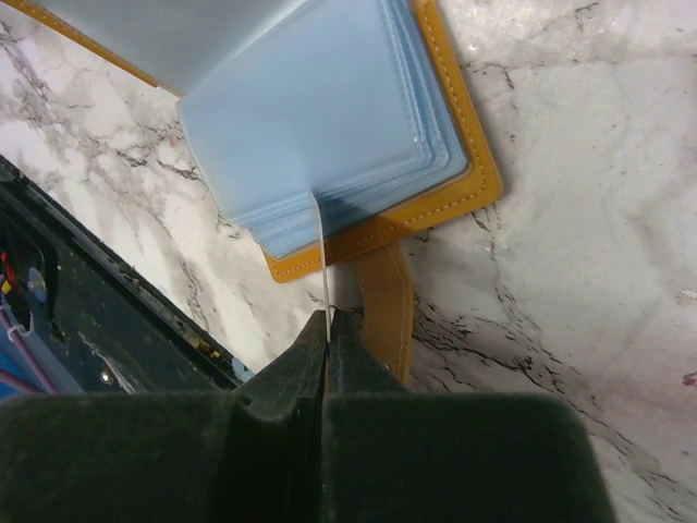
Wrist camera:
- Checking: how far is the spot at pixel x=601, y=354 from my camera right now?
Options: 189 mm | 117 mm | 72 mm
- 117 mm
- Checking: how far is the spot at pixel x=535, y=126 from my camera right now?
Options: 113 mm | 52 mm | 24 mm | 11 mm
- 113 mm
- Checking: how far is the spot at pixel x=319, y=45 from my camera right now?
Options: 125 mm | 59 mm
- 125 mm
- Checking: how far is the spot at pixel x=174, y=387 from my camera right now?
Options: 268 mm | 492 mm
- 268 mm
